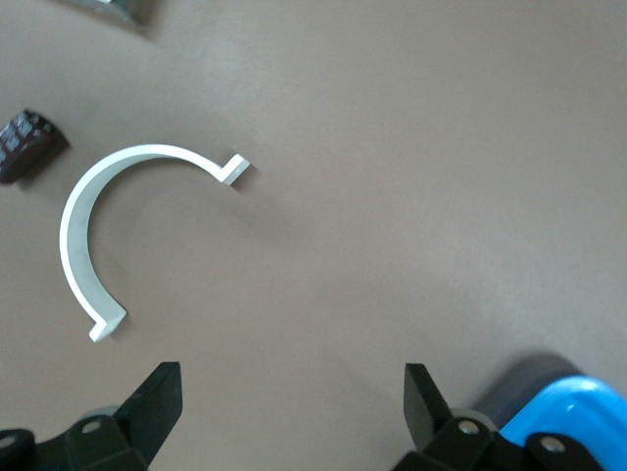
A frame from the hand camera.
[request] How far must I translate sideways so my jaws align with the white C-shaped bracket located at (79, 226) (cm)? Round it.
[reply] Left by 19 cm.
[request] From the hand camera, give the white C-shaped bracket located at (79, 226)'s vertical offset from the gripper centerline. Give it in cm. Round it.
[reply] Up by 6 cm.
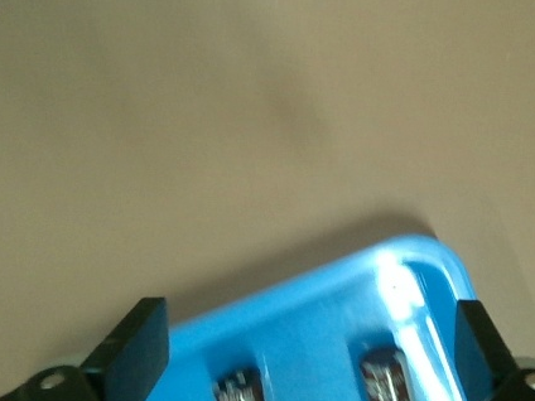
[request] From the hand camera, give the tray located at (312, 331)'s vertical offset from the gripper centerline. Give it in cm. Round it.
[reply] Down by 7 cm.
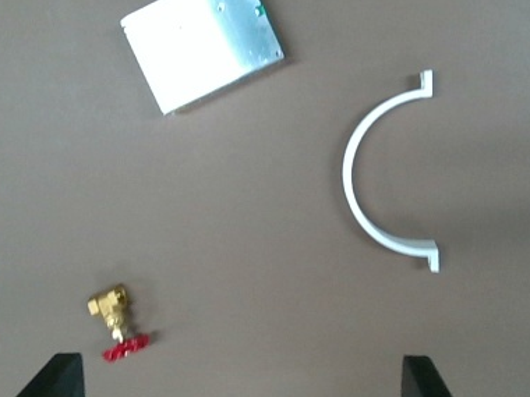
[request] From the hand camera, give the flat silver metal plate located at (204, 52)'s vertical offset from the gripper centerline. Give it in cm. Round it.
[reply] Up by 15 cm.
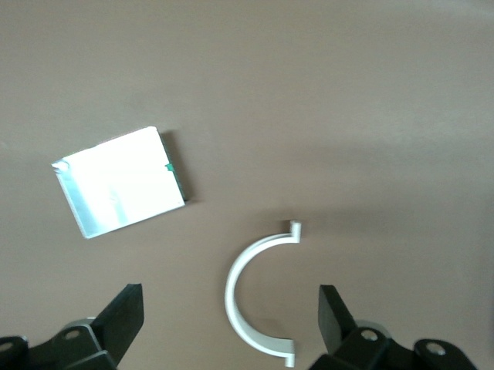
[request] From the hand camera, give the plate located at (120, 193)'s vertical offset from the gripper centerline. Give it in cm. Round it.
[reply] Up by 4 cm.
